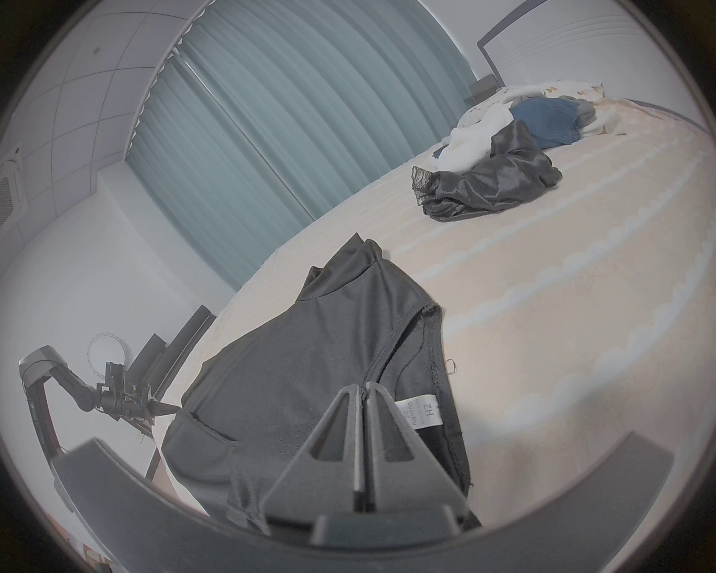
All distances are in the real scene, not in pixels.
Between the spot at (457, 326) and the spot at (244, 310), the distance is 0.682 metres.
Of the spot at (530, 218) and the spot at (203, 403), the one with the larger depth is the spot at (203, 403).
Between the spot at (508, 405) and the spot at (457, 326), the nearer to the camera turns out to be the spot at (508, 405).
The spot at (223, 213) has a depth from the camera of 1.640 metres.
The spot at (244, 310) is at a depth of 0.623 metres.
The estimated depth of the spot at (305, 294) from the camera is 0.338 metres.
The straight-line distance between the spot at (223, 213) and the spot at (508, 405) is 2.276 metres.
